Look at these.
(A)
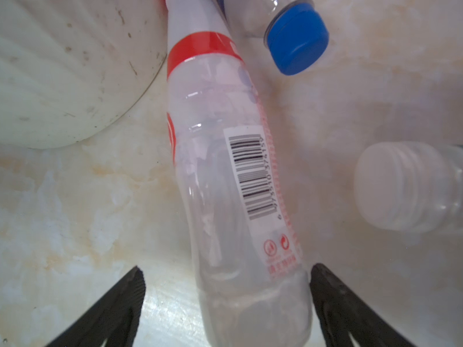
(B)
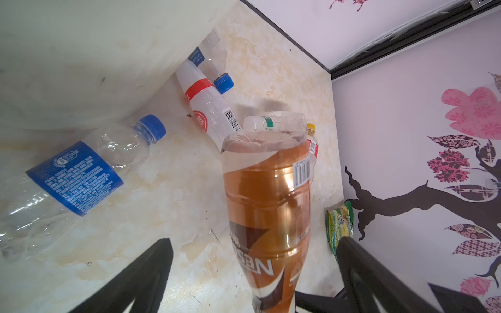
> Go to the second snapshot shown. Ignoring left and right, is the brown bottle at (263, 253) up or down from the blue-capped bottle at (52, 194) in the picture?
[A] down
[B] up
[A] down
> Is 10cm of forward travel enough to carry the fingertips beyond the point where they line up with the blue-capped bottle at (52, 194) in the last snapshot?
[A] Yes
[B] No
[A] Yes
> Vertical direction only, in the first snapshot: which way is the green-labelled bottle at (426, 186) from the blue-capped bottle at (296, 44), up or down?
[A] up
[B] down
[B] down
